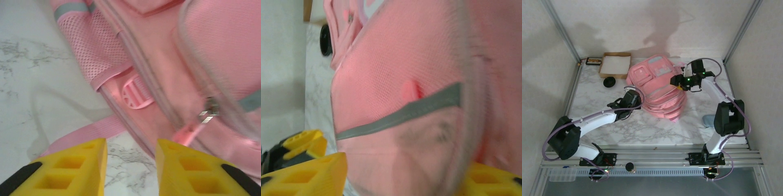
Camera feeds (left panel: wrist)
> The gripper must shift which way to line up with the pink strap at column 82, row 135, left or right?
left
> how far up or down should you move the gripper, in its own frame, to line up on the student bag at column 163, row 61? (Unit: meters)
0.033 m up
> Tell me whether the student bag at column 163, row 61 sits left of the fingers. Answer yes or no.
no
> How far in front of the tool tip does the pink strap at column 82, row 135 sit along the tool axis, ignoring sideways offset? (Unit: meters)
0.073 m
